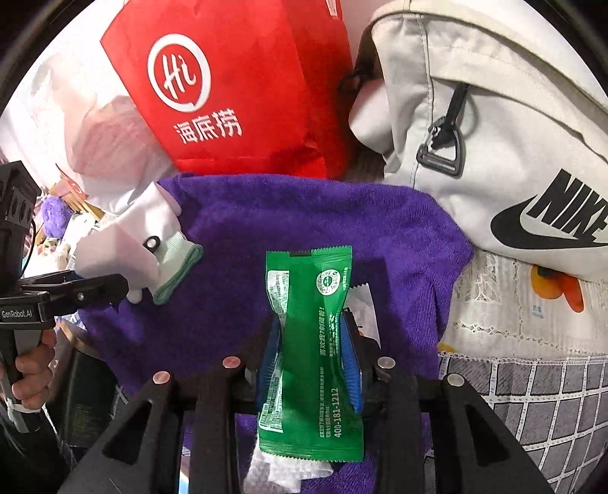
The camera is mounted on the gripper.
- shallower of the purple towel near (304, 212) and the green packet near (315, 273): The green packet
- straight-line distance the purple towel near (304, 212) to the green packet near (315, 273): 3.3 inches
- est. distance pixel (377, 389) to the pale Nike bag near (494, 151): 5.7 inches
